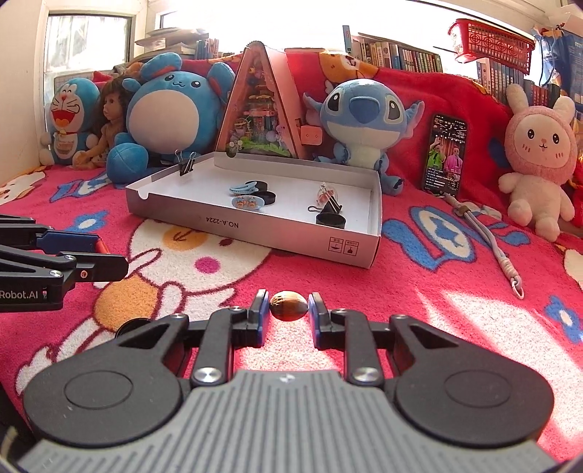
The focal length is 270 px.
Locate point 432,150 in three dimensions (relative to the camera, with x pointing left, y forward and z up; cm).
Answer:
(-27.1, 44.5, 15.4)

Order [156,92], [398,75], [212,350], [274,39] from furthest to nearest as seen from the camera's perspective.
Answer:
1. [274,39]
2. [398,75]
3. [156,92]
4. [212,350]

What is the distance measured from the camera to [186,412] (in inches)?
1.66

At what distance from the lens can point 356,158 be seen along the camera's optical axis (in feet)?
1.37

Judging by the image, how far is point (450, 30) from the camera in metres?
0.42

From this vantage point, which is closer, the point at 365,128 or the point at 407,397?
the point at 407,397

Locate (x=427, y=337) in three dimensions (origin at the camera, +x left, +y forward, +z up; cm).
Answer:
(-4.5, 7.4, -3.4)

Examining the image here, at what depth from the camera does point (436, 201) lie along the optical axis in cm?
41.4

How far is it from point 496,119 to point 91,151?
35.02 inches

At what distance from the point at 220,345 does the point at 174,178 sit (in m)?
0.36

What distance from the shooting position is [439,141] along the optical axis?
0.44 meters

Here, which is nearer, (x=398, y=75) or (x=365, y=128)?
(x=365, y=128)

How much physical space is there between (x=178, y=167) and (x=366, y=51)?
45.7 cm

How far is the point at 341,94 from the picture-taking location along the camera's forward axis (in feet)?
1.26

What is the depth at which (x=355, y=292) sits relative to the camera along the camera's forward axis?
8.34 inches

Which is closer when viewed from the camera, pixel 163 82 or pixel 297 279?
pixel 297 279

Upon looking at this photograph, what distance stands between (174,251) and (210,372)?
20.6 centimetres

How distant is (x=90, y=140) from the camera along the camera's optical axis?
51.8cm

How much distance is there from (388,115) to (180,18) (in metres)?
0.84

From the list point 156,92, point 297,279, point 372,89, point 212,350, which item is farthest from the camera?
point 156,92

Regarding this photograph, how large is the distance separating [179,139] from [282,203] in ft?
0.83

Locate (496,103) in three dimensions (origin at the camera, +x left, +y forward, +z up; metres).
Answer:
(-0.413, 0.375, 0.256)

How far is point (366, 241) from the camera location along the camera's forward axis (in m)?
0.23
